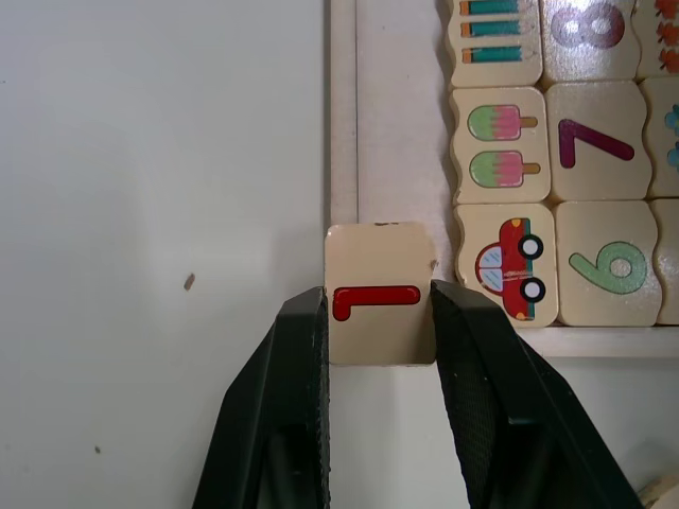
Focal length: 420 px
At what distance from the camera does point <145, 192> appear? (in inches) I'd say 5.3 in.
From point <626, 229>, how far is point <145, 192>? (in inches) Roughly 5.8 in in a straight line.
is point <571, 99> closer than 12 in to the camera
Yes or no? yes
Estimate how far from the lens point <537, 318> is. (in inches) About 4.7 in.
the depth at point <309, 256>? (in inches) Maybe 5.1 in.
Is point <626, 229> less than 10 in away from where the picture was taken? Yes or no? yes
